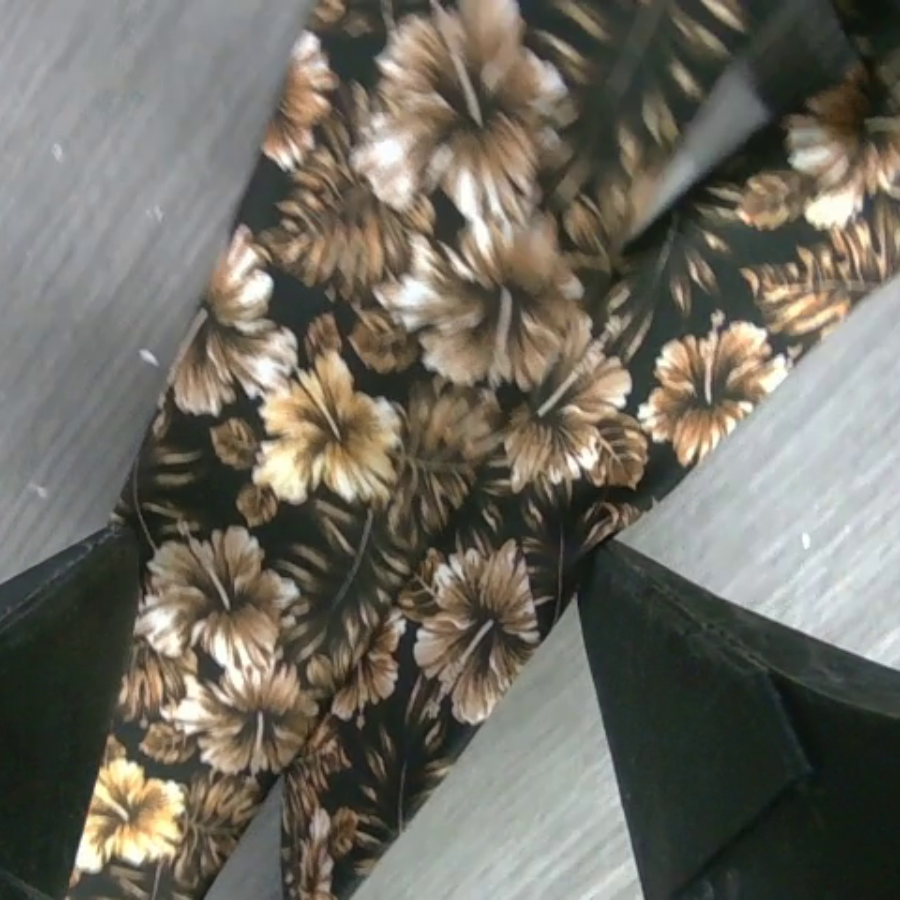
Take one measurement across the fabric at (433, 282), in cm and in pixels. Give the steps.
Actual size ≈ 8.7 cm
Edges: (272, 120), (653, 503)
Apparent size = sqrt((653 - 272)^2 + (503 - 120)^2) = 540 px
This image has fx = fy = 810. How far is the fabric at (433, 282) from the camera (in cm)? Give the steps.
Distance = focal length * actual size / apparent size = 810 * 8.7 / 540 = 13.0 cm
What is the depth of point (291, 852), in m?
0.163
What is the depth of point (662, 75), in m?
0.118
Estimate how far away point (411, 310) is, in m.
0.131
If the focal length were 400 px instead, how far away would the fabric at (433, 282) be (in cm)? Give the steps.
Distance = focal length * actual size / apparent size = 400 * 8.7 / 540 = 6.4 cm
